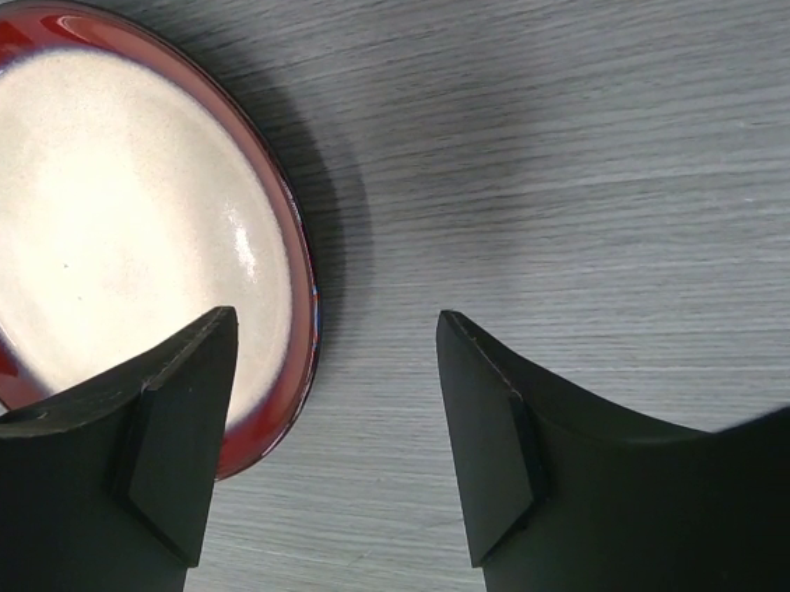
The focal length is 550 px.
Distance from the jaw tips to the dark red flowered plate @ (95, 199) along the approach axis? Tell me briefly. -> Roughly 8 centimeters.
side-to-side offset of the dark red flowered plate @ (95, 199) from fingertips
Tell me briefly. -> Roughly 10 centimeters left.
